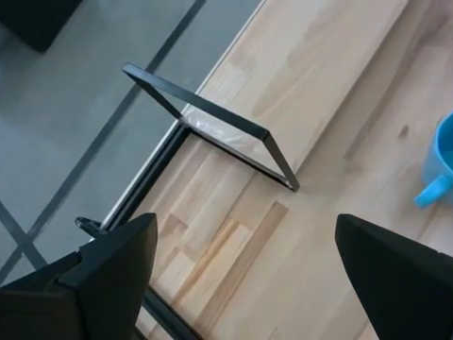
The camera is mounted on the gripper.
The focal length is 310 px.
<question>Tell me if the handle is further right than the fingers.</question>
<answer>yep</answer>
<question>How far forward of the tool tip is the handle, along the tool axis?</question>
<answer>0.165 metres</answer>
